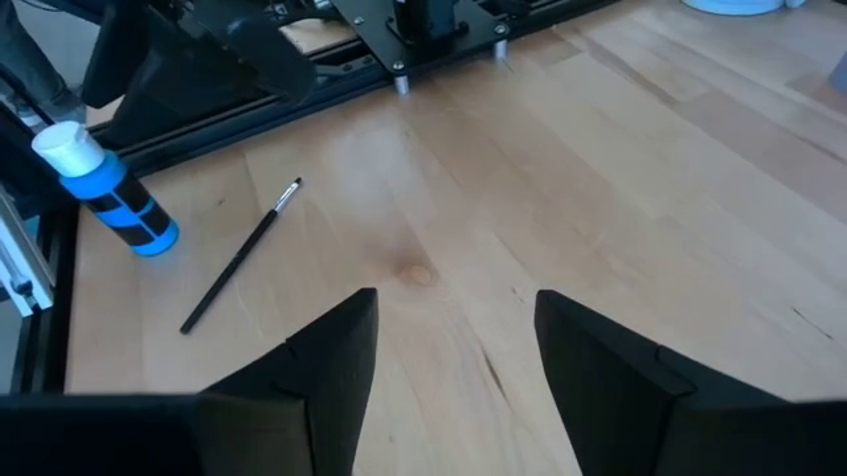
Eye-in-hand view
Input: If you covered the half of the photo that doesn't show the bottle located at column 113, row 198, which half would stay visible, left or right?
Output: left
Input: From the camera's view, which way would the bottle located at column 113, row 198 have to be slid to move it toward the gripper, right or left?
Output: right
